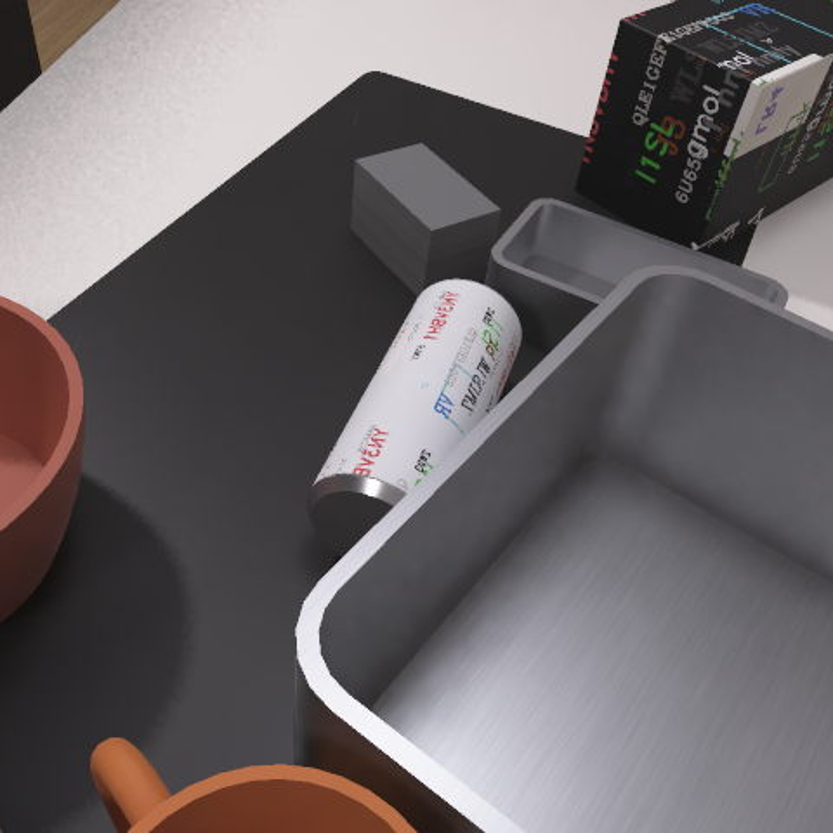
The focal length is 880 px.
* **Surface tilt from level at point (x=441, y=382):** 13 deg
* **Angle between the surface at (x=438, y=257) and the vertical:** 0 deg
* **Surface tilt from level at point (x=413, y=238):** 90 deg
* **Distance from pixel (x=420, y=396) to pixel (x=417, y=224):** 5.3 inches
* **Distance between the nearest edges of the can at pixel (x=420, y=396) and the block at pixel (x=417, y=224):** 1.5 inches
